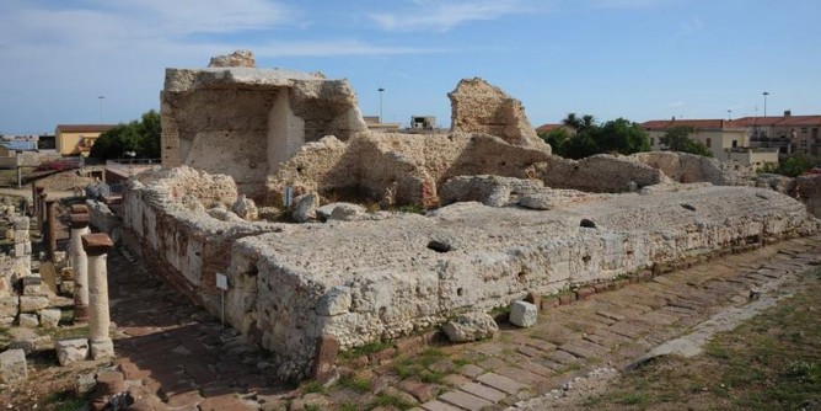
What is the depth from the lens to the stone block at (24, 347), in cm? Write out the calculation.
Edges: (10, 346), (35, 347)
Real size across the view: about 31.4 cm
Size in pixels = sqrt((35 - 10)^2 + (347 - 346)^2) = 25 px
Focal length: about 720 px
Distance = focal length * real size / size in pixels = 720 * 31.4 / 25 = 904.3 cm
